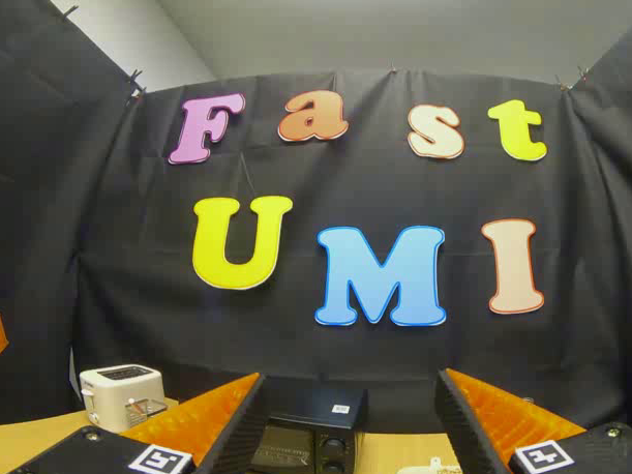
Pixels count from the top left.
1. Q: distance between the black box-shaped electric oven at (308, 447) and the cream two-slot toaster at (122, 394)? Roughly is fine. Tell me briefly.
They're about 431 millimetres apart.
2. If I drew a straight line from the spot at (459, 94) to the spot at (266, 473), how long would it be? Roughly is fine. Tell me briefly.
They're about 1365 millimetres apart.
3. What's the depth of the black box-shaped electric oven at (308, 447) in this frame? Roughly is fine. Tell me briefly.
The depth is 449 millimetres.
4. Distance from the spot at (541, 13) to the spot at (271, 19)? Roughly is fine. Tell me briefly.
They're about 1778 millimetres apart.
5. How much larger is the depth of the spot at (271, 19) than that of the spot at (541, 13)? Roughly is fine. Tell me briefly.
Around 923 millimetres deeper.
6. the depth at the cream two-slot toaster at (122, 394)? Roughly is fine. Tell me briefly.
It's 564 millimetres away.
7. Give me the depth of the spot at (203, 383). Roughly is fine. Tell me briefly.
850 millimetres.
